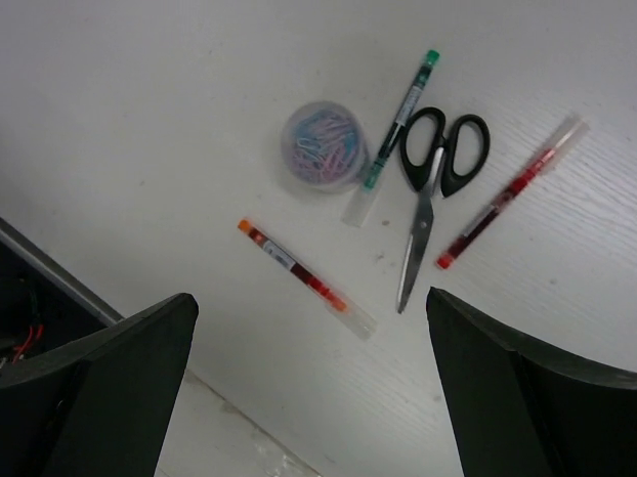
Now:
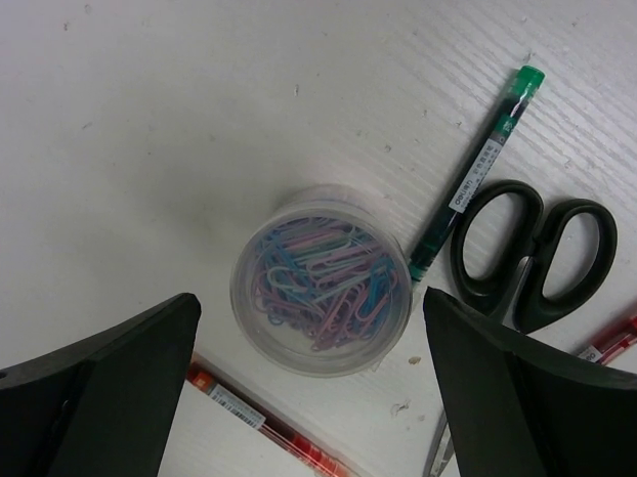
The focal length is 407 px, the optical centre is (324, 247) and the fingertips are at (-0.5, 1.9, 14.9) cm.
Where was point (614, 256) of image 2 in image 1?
[490, 145]
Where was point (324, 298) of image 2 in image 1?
[324, 152]
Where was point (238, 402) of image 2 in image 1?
[278, 250]
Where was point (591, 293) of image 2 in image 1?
[480, 168]
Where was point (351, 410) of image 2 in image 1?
[348, 259]
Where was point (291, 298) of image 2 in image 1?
[308, 156]
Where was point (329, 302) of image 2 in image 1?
[326, 155]
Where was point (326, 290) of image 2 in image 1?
[325, 147]
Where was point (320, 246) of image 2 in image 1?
[322, 125]
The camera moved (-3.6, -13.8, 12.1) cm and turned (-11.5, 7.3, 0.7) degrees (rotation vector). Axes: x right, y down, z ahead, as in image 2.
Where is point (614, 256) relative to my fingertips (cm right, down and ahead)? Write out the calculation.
In image 1: (490, 145)
Lens distortion: small
Without the rotation = (490, 145) rotated by (11.5, -7.3, -0.7) degrees = (440, 57)
Disparity in y = 57 − 256 = -199 px
Pixels from centre = 57 − 247 = -190 px
Depth = (focal length × move down − pixels from centre × move ahead) ÷ disparity = (407 × (-13.8) − (-190) × 12.1) ÷ (-199) = (-5616.6 − (-2299)) ÷ (-199) = -3317.6 ÷ (-199) = 16.7 cm
Right of the camera ≈ 12.1 cm
Down from the camera ≈ 0.4 cm
Offset = (right, down, depth) − fingertips = (12.1, 0.4, 16.7) − (-0.5, 1.9, 14.9) = (12.6, -1.5, 1.8) cm
Is that point where the fingertips would close? no
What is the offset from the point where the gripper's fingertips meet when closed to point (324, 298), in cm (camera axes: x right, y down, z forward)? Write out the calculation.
In image 1: (324, 152)
Lens distortion: small
Without the rotation = (324, 152) rotated by (11.5, -7.3, -0.7) degrees = (268, 59)
Disparity in y = 59 − 298 = -239 px
Pixels from centre = 59 − 247 = -188 px
Depth = (focal length × move down − pixels from centre × move ahead) ÷ disparity = (407 × (-13.8) − (-188) × 12.1) ÷ (-239) = (-5616.6 − (-2274.8)) ÷ (-239) = -3341.8 ÷ (-239) = 14.0 cm
Right of the camera = (x − centre x) × depth ÷ focal length = (324 − 324) × 14.0 ÷ 407 = 0.0 cm
Down from the camera = (y − centre y) × depth ÷ focal length = (298 − 247) × 14.0 ÷ 407 = 1.8 cm
Offset = (right, down, depth) − fingertips = (0.0, 1.8, 14.0) − (-0.5, 1.9, 14.9) = (0.5, -0.1, -0.9) cm
Is that point where the fingertips would close? yes
